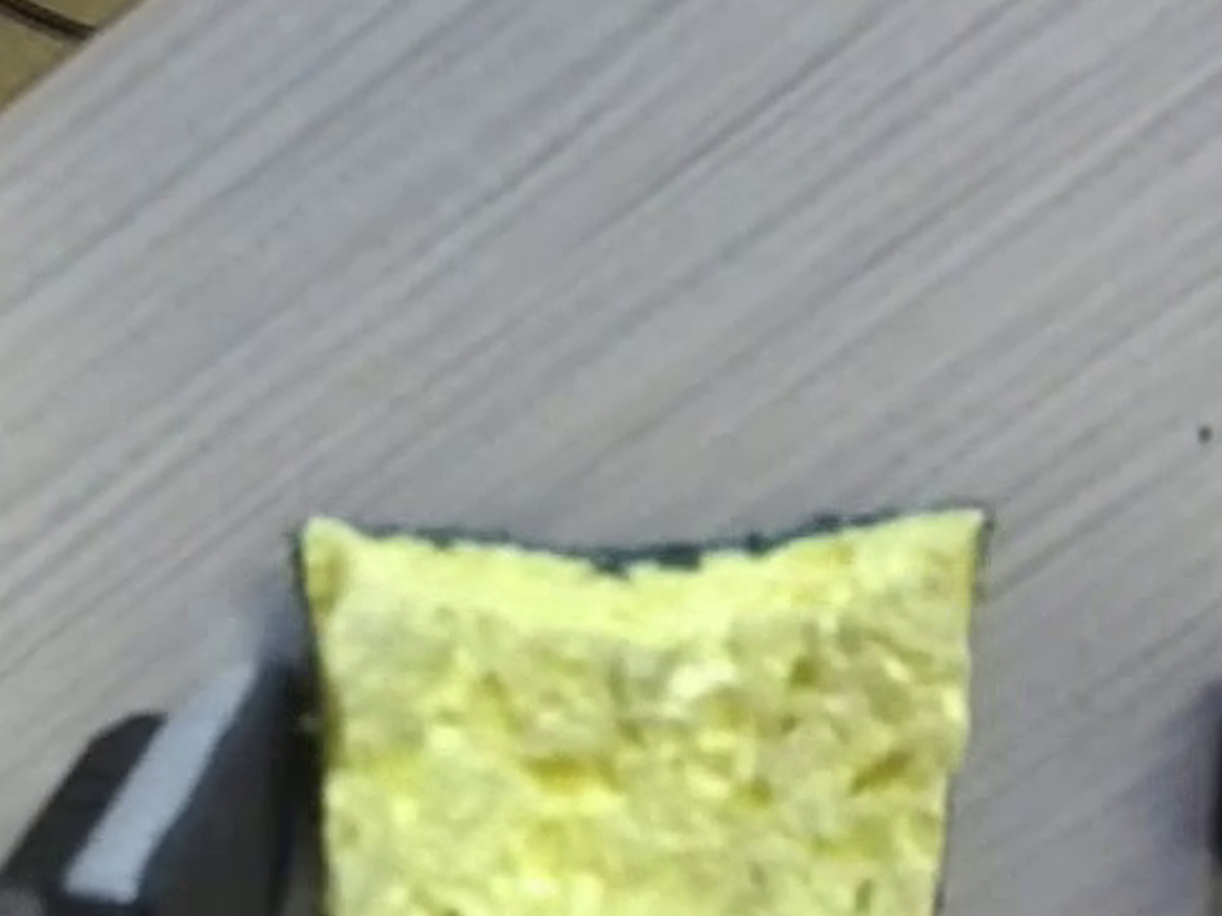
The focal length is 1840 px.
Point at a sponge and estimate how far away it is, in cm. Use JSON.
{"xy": [641, 799], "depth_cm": 14.3}
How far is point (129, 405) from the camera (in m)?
0.148
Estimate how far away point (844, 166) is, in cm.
14.5
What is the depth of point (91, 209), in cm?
14.4
